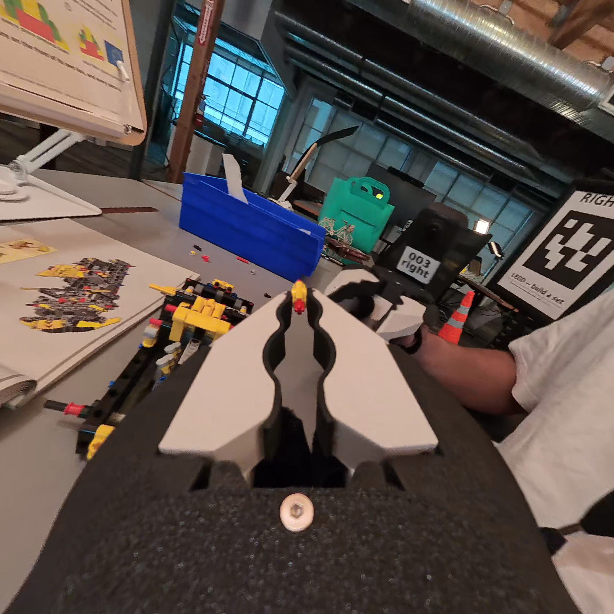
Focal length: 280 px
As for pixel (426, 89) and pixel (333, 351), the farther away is pixel (426, 89).
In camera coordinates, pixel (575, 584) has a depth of 20.2 cm.
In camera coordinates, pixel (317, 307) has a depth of 12.0 cm.
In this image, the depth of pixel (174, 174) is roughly 416.5 cm.
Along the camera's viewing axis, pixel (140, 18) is 405.6 cm out.
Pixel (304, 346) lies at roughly 37.3 cm from the camera.
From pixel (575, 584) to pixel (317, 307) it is 29.5 cm.
